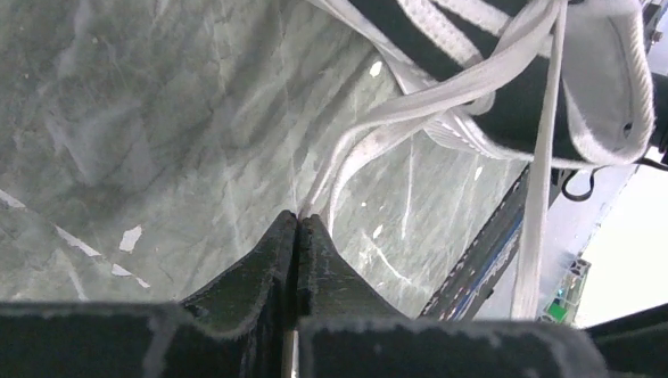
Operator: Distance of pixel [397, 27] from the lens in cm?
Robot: 12.0 cm
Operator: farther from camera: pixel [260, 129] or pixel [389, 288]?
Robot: Pixel [389, 288]
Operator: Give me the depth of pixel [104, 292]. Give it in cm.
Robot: 14.7 cm
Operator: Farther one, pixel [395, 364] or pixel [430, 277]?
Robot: Pixel [430, 277]
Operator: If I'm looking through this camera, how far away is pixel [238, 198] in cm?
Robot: 17.2 cm
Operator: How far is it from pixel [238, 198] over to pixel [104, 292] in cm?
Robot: 5.2 cm
